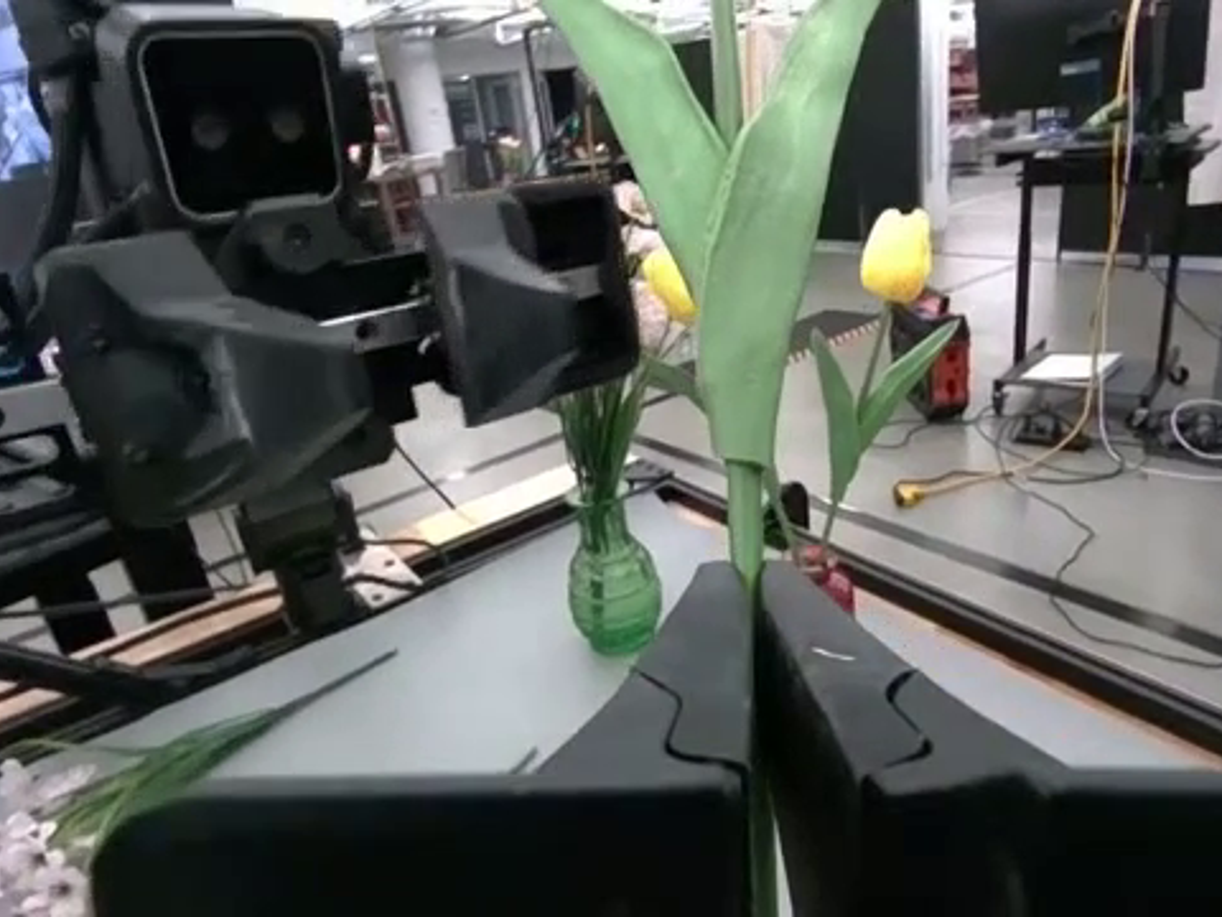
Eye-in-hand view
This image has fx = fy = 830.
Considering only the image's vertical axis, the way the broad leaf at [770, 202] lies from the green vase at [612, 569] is up.
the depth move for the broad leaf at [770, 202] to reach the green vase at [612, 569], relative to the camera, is farther
